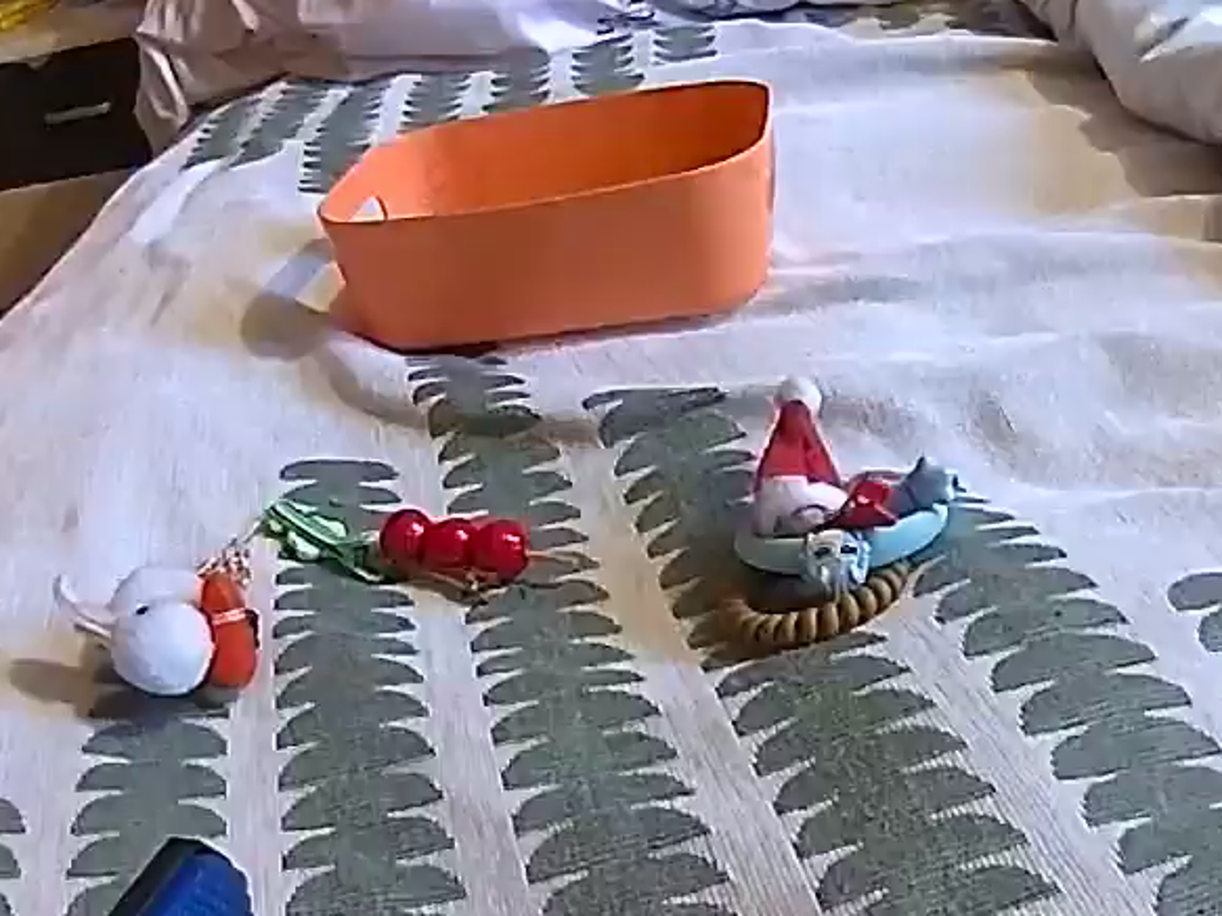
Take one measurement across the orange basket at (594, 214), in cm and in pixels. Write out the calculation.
True size ≈ 18.9 cm
Edge pixels: (332, 251), (772, 188)
Apparent size = √((772 − 332)² + (251 − 188)²) = 444 px
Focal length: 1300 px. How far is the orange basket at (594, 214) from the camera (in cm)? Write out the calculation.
Distance from the camera = focal length × true size / apparent size = 1300 × 18.9 / 444 = 55.3 cm
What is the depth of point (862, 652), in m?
0.35
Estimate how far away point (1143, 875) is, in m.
0.27
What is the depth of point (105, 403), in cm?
50.4
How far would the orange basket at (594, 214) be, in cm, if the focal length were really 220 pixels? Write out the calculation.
Distance from the camera = focal length × true size / apparent size = 220 × 18.9 / 444 = 9.4 cm
